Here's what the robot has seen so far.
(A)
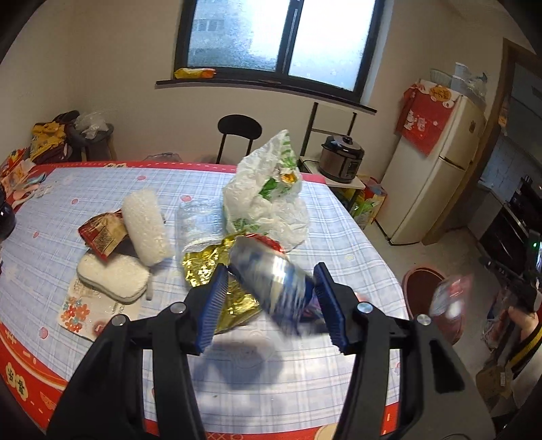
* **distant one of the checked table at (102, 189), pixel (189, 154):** Pixel (189, 154)
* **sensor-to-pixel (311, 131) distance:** 142.3 centimetres
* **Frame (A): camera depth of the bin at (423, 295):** 49.5 centimetres
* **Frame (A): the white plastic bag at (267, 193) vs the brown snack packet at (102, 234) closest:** The brown snack packet
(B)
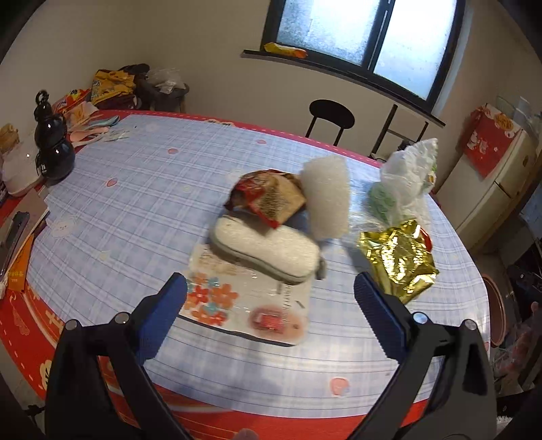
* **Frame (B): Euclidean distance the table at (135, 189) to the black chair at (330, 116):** 96.1 centimetres
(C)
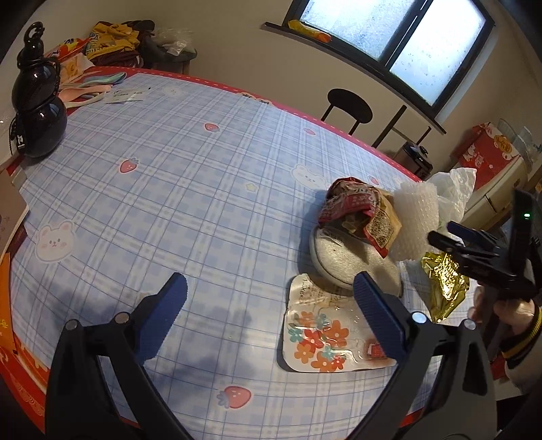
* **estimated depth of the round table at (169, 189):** 23.0 centimetres
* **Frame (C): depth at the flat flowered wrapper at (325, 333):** 18.9 centimetres
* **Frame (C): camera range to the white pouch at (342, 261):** 22.0 centimetres
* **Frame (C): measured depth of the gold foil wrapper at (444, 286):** 25.2 centimetres
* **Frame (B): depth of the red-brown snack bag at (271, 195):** 27.9 centimetres
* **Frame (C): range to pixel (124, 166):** 22.3 centimetres
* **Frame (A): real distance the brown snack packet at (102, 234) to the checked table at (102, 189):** 28.4 centimetres
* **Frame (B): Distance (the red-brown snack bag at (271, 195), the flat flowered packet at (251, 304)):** 14.3 centimetres
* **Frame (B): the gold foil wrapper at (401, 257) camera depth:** 26.7 centimetres
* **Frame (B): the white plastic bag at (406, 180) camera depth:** 30.9 centimetres
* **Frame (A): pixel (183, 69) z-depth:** 95.1 centimetres
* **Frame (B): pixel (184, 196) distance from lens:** 34.4 centimetres
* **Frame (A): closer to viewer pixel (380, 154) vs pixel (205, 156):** Pixel (205, 156)
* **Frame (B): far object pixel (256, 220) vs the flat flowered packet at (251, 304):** Pixel (256, 220)
